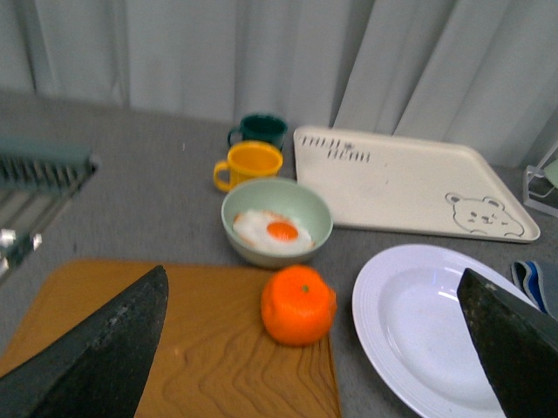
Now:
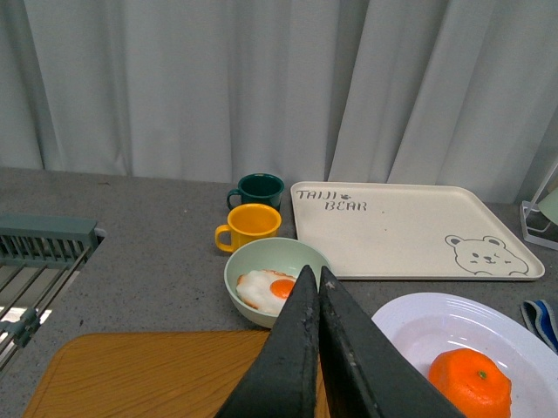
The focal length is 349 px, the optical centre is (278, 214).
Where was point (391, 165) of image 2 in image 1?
[399, 118]
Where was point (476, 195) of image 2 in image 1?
[482, 156]
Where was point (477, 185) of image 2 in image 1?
[484, 145]
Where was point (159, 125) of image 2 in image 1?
[159, 53]
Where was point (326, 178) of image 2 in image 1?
[331, 125]
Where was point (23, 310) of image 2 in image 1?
[16, 233]
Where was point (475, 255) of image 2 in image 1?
[473, 214]
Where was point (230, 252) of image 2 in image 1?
[228, 190]
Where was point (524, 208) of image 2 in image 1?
[528, 173]
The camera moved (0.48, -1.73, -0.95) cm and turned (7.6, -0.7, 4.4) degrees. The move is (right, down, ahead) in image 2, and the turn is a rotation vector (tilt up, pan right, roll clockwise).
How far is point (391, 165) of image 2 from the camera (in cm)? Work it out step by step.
Match in image 1: (399, 118)
Lens distortion: small
Without the rotation = (399, 118) rotated by (-7.6, 0.7, -4.4) degrees = (394, 157)
Parallax in y = 157 − 165 = -8 px, too small to triangulate
Depth by eye ≈ 69.3 cm
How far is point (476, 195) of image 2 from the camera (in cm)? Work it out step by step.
Match in image 1: (482, 156)
Lens distortion: small
Without the rotation = (482, 156) rotated by (-7.6, 0.7, -4.4) degrees = (481, 187)
Parallax in y = 187 − 195 = -8 px, too small to triangulate
Depth by eye ≈ 71.3 cm
